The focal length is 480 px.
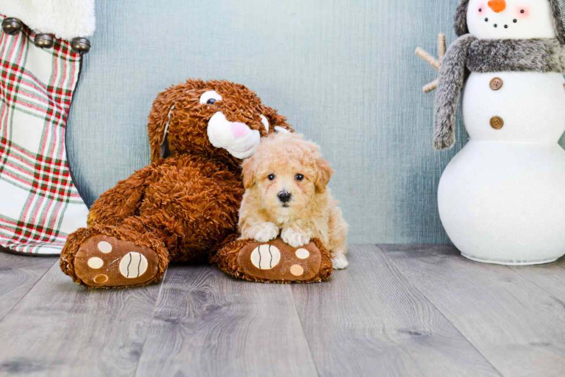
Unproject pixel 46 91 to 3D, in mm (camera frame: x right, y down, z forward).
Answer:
(-643, -264, 1312)

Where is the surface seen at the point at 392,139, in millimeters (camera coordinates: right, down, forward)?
(323, -143, 1406)

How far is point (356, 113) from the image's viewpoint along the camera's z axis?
1.39m

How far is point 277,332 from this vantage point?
77cm

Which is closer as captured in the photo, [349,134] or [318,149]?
[318,149]

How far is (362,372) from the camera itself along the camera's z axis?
0.65 m

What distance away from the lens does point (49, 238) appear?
50.7 inches

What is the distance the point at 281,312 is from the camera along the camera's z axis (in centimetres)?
86

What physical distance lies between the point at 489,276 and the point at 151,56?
3.42ft

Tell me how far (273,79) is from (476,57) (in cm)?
54

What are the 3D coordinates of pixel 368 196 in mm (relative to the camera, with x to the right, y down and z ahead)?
(254, 22, 1414)

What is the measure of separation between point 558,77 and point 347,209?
64cm

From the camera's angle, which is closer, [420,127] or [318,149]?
[318,149]

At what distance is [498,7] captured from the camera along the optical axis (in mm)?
1155

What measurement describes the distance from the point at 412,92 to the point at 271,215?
0.62 m

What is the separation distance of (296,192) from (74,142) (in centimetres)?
72

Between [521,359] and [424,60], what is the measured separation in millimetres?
933

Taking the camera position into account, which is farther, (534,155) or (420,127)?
(420,127)

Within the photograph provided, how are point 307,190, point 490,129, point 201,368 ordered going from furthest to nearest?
1. point 490,129
2. point 307,190
3. point 201,368

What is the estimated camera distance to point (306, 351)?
2.32 feet

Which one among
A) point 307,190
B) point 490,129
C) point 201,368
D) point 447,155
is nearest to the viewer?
point 201,368

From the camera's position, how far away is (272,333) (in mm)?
768

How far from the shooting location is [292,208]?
1003mm
